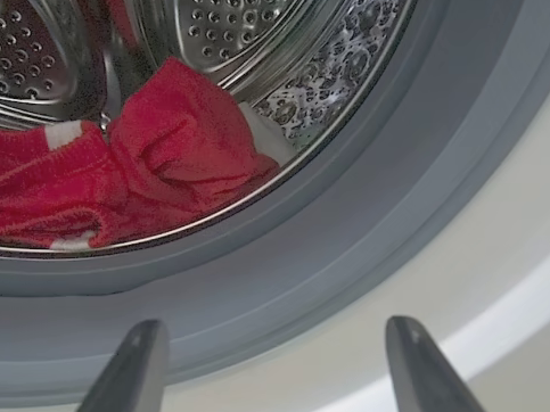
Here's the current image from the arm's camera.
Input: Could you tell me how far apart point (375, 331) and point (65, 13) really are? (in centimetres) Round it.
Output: Around 36 cm
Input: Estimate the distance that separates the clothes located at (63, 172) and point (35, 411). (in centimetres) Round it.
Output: Around 10 cm
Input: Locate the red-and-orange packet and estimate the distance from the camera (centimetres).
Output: Not in this picture
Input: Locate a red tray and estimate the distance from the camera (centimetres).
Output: Not visible
